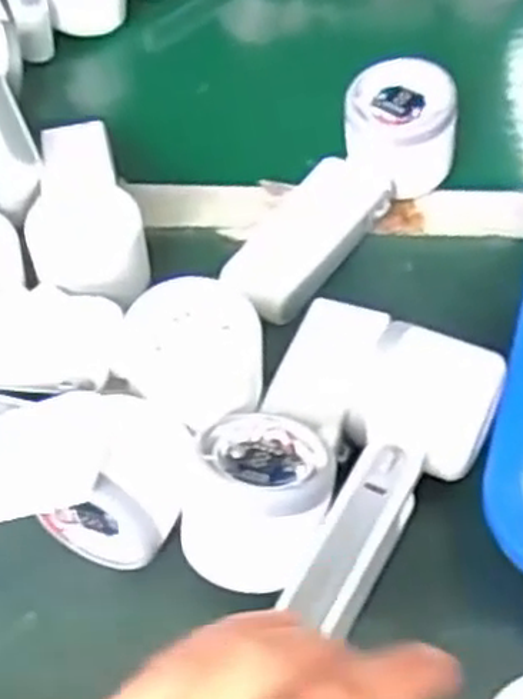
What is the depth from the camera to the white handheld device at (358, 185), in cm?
51.0
